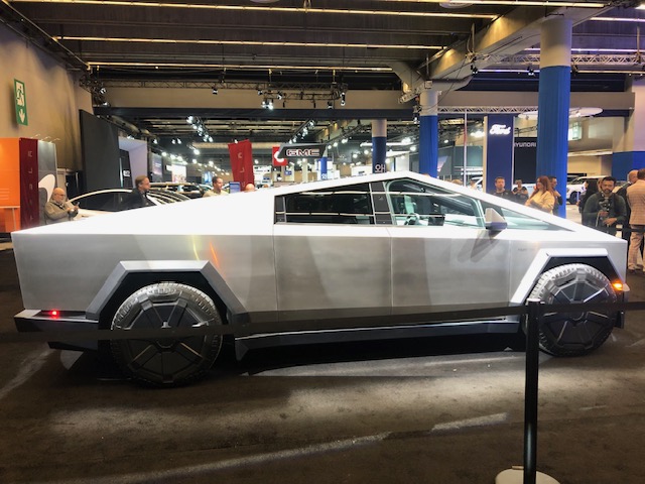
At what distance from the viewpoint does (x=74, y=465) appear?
8.58ft

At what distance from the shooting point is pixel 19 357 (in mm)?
4281

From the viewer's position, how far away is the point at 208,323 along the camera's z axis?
334 cm

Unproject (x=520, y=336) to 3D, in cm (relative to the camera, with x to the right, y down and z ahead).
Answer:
(183, 87, 460)

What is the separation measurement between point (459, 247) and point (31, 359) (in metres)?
3.66

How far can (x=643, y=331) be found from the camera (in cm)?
479

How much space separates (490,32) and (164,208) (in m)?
11.5

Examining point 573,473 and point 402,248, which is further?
point 402,248

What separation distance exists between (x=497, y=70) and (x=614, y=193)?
1271cm

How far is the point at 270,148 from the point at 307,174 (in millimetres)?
7450

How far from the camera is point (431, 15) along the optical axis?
38.3 feet

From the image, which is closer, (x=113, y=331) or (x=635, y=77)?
(x=113, y=331)

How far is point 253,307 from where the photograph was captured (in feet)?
11.5

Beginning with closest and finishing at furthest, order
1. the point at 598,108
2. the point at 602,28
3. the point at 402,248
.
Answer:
the point at 402,248 < the point at 602,28 < the point at 598,108

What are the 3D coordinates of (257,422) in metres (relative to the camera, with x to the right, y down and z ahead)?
(-0.40, 1.11, 3.05)

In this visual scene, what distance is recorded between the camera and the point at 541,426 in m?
2.98

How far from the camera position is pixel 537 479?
239cm

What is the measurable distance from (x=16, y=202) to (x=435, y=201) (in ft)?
36.1

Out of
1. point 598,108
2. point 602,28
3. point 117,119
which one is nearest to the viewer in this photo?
point 602,28

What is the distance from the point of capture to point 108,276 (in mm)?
3352

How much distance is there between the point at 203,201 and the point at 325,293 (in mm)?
1124

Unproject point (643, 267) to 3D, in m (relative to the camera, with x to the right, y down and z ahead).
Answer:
(4.80, 0.38, 7.44)

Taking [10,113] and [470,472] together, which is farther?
[10,113]
